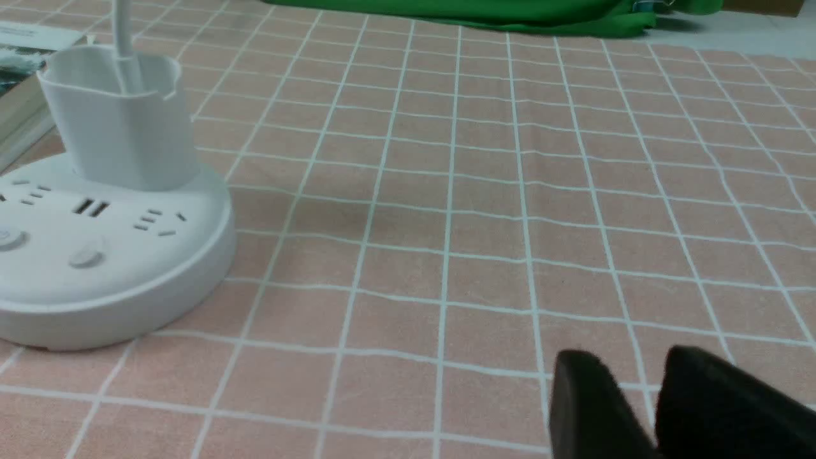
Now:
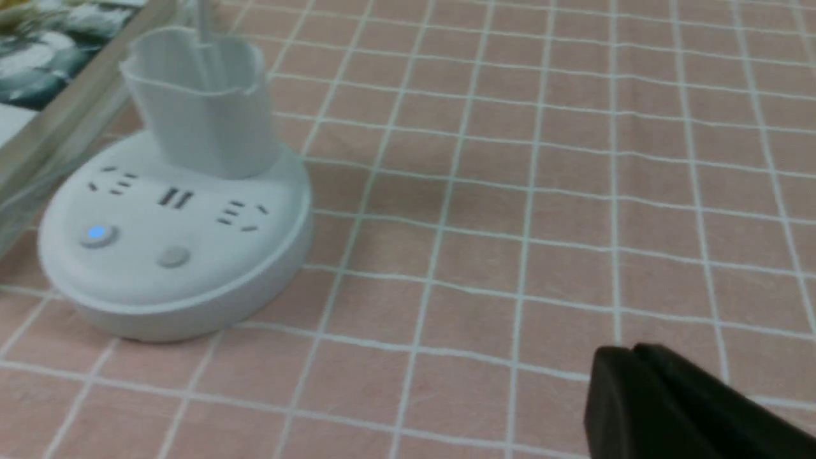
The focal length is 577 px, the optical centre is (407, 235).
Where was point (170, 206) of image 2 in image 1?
[84, 214]
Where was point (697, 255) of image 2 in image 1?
[605, 265]
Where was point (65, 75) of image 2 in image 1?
out of view
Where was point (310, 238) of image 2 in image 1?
[232, 253]
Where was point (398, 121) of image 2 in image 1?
[320, 156]
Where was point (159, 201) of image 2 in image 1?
[73, 210]
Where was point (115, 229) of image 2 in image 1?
[24, 234]
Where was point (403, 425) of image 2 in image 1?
[330, 422]
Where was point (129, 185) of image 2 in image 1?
[41, 196]
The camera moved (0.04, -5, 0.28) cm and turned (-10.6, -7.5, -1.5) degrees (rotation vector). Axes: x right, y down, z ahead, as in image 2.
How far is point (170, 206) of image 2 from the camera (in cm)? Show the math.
In image 1: (84, 214)
Lens distortion: small
Without the rotation = (84, 214) rotated by (10.6, 7.5, 1.5) degrees = (173, 102)
Parallax in y = 102 − 206 = -104 px
Pixels from centre = 102 − 235 = -133 px
Depth = (focal length × move down − pixels from centre × move ahead) ÷ parallax = (577 × (-5) − (-133) × 0.28) ÷ (-104) = (-2885 − (-37.24)) ÷ (-104) = -2847.76 ÷ (-104) = 27.4 cm
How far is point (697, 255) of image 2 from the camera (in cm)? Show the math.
In image 1: (605, 265)
Lens distortion: small
Without the rotation = (605, 265) rotated by (10.6, 7.5, 1.5) degrees = (696, 163)
Parallax in y = 163 − 255 = -92 px
Pixels from centre = 163 − 235 = -72 px
Depth = (focal length × move down − pixels from centre × move ahead) ÷ parallax = (577 × (-5) − (-72) × 0.28) ÷ (-92) = (-2885 − (-20.16)) ÷ (-92) = -2864.84 ÷ (-92) = 31.1 cm
